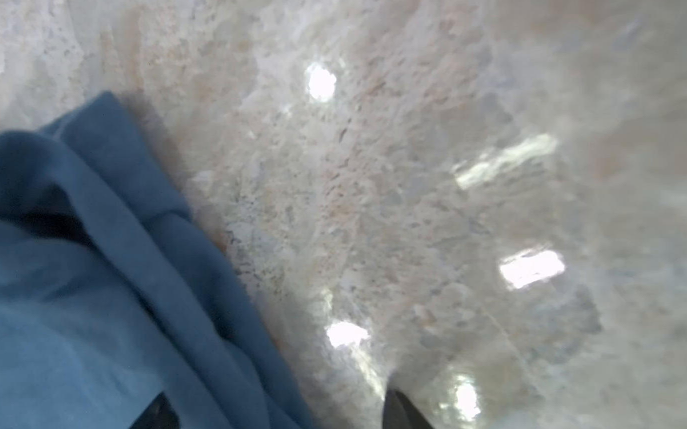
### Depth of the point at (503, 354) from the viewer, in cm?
9cm

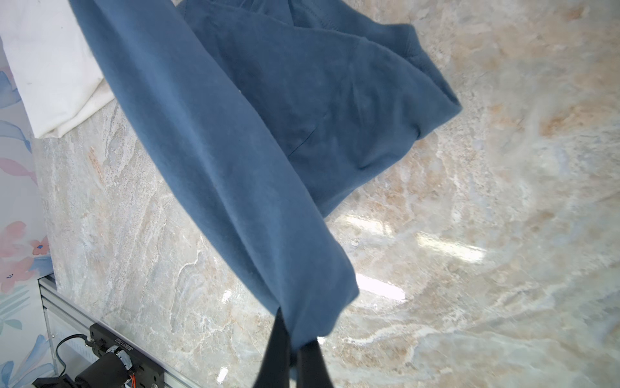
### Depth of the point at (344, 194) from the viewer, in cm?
20cm

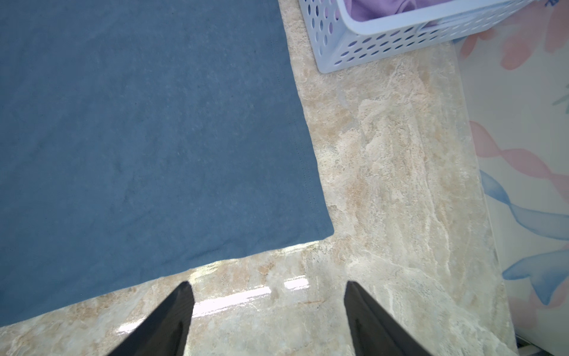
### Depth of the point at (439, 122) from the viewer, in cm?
25cm

